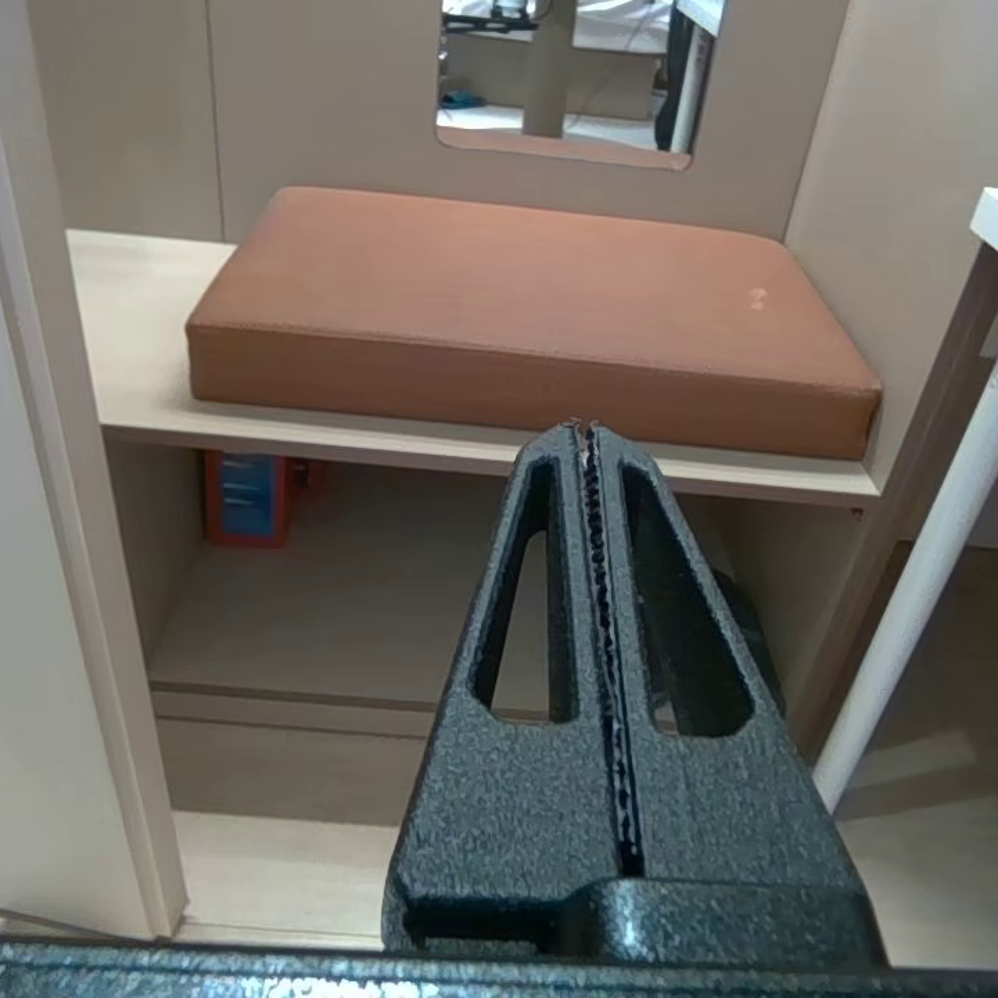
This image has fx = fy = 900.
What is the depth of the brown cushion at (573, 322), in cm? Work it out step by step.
Real size ≈ 68.3 cm
Edges: (210, 289), (856, 349)
Apparent size = √((856 - 210)² + (349 - 289)²) = 649 px
Distance = focal length × real size / apparent size = 900 × 68.3 / 649 = 94.7 cm
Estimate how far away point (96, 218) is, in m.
1.237
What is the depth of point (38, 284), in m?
0.506
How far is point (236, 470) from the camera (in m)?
1.187
